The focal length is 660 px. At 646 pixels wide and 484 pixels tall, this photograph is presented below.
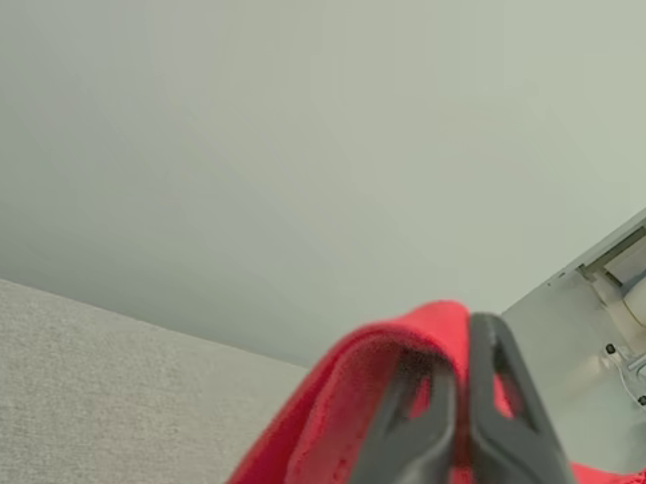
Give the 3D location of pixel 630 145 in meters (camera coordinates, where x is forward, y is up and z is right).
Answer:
(0.791, 0.125, 0.389)

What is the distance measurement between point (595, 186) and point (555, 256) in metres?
0.126

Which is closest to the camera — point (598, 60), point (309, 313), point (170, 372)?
point (170, 372)

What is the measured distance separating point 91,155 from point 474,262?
0.485 m

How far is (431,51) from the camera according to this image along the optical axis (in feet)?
2.067

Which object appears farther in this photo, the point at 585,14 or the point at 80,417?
the point at 585,14

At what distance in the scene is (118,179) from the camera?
64.0 centimetres

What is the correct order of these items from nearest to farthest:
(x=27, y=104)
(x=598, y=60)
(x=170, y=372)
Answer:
(x=170, y=372), (x=27, y=104), (x=598, y=60)

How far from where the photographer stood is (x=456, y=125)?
700 millimetres

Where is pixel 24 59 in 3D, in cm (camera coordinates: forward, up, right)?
(54.2, 13.5, -21.9)

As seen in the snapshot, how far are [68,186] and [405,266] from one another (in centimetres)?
39.8

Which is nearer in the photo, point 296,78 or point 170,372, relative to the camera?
point 170,372

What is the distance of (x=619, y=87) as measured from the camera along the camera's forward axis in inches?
28.47

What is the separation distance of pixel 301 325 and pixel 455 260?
219 mm

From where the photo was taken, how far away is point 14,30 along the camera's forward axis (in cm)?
52.3

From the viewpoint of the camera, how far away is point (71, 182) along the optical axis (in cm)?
62.9

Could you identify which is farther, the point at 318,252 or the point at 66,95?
the point at 318,252

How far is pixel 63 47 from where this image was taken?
54.1cm

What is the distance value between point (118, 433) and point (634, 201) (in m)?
0.766

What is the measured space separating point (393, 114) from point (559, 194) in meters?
0.287

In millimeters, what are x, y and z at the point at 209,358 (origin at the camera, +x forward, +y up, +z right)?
(434, -76, -72)

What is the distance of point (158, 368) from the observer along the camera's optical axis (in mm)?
396

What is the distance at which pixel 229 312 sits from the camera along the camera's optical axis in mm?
811
